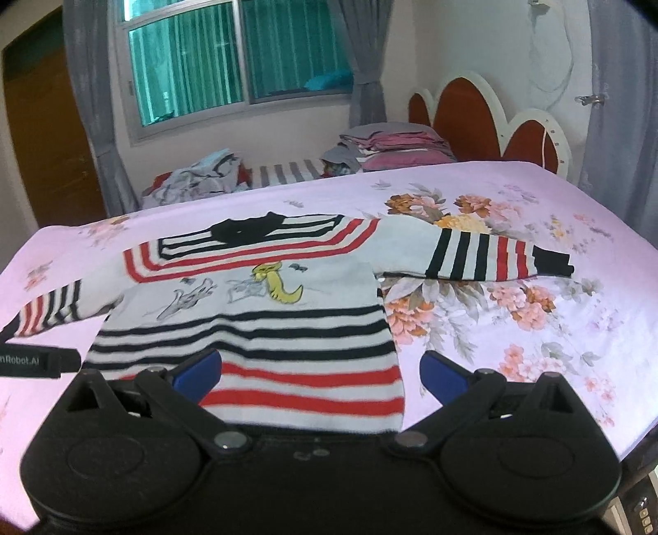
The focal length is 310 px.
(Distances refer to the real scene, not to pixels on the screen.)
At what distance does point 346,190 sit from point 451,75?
128.2 cm

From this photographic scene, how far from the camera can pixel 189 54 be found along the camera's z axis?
156.2 centimetres

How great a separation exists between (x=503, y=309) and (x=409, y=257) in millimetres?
173

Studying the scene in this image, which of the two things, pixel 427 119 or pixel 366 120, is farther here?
pixel 366 120

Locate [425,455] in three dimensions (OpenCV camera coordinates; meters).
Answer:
(0.020, 0.035, 0.051)

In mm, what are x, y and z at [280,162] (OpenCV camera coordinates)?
(-310, -829, 2041)

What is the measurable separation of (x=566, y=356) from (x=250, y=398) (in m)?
0.383

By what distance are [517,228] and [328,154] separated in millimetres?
1303

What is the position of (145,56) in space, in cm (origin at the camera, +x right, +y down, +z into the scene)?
(-127.6, -159.9, 146.3)

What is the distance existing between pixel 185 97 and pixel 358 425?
7.549ft

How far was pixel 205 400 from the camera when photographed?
0.286m

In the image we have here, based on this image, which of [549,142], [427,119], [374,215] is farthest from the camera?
[427,119]

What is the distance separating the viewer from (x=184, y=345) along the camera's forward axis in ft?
1.191

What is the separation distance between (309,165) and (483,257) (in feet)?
5.429

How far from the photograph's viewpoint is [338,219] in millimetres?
596

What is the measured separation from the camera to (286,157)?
6.697 feet

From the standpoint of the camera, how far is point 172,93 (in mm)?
1699

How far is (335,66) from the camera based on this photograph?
1842mm

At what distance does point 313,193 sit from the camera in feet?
2.441

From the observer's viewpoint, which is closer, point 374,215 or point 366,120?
point 374,215

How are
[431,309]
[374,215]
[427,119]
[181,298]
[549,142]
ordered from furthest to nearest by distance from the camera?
[427,119], [549,142], [374,215], [181,298], [431,309]

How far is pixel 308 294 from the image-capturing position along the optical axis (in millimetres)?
429

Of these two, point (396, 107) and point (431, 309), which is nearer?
point (431, 309)
